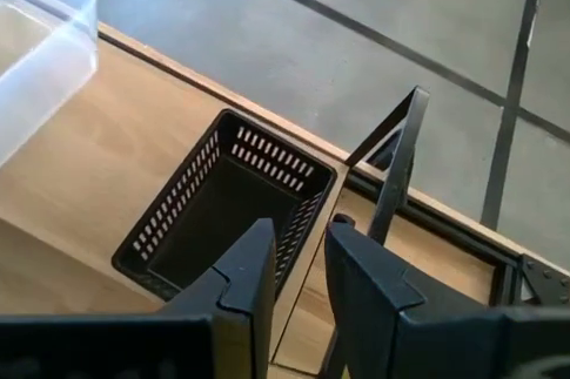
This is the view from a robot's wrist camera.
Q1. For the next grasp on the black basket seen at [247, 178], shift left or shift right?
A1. Left.

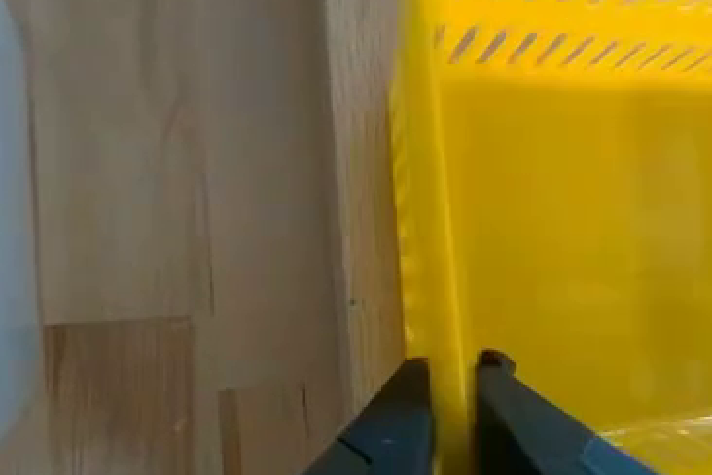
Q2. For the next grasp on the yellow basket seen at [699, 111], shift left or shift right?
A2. Right.

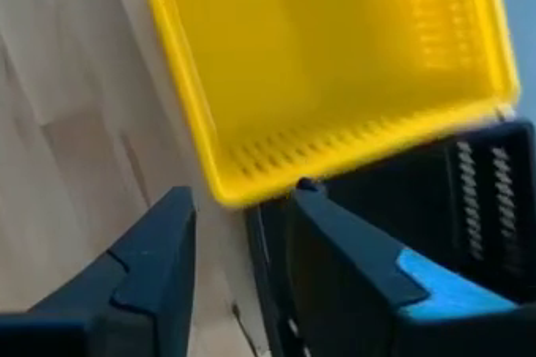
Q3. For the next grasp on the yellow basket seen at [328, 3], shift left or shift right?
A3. Right.

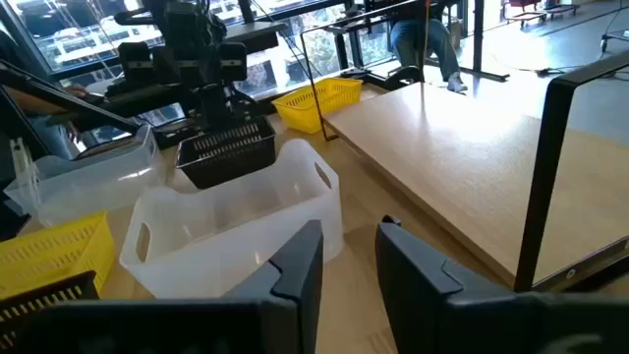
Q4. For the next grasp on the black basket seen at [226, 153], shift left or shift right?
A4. Left.

